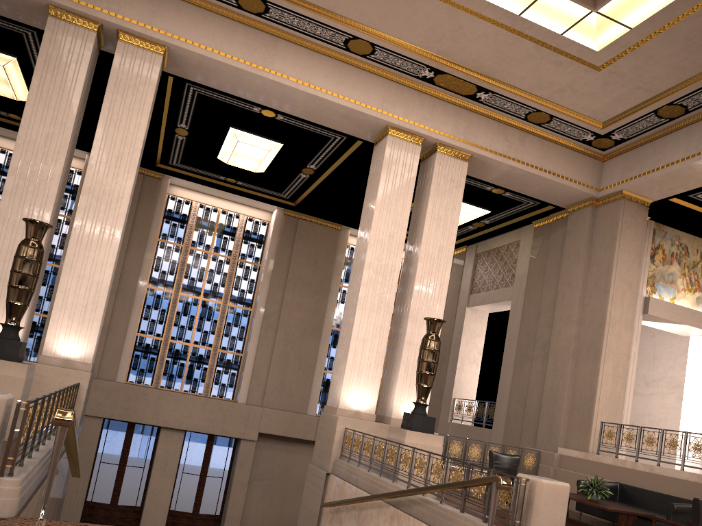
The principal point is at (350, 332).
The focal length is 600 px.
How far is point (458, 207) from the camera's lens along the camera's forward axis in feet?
38.1

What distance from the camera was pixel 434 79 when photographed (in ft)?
35.9

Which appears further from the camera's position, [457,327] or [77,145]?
[457,327]

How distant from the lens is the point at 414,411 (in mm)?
9623

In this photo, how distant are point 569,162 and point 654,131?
5.31 ft

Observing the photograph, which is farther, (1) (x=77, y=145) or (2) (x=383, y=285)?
(1) (x=77, y=145)

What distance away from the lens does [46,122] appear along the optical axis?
917 centimetres

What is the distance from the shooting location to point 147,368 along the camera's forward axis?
16456 millimetres

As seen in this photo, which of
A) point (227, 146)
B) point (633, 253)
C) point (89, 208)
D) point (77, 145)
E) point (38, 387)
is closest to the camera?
point (38, 387)

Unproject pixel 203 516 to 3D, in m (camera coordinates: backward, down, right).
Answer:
(-16.30, 4.98, -3.97)

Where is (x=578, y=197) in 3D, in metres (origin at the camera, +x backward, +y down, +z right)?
(-12.82, -2.86, 4.84)

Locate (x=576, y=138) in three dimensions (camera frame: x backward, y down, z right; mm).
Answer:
(-12131, -3905, 4523)

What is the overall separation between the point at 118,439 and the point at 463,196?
10659mm

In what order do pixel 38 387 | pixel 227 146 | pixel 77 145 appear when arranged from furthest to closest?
pixel 77 145 → pixel 227 146 → pixel 38 387

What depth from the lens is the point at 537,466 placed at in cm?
1205

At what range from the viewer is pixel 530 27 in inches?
364

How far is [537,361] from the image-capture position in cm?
1348

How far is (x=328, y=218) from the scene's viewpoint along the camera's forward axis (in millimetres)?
17494

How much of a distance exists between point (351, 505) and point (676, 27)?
27.5ft

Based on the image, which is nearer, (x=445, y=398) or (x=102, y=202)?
(x=102, y=202)

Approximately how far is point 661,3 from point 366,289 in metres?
6.03

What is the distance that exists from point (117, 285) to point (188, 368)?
9.64ft

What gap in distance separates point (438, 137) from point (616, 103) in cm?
319
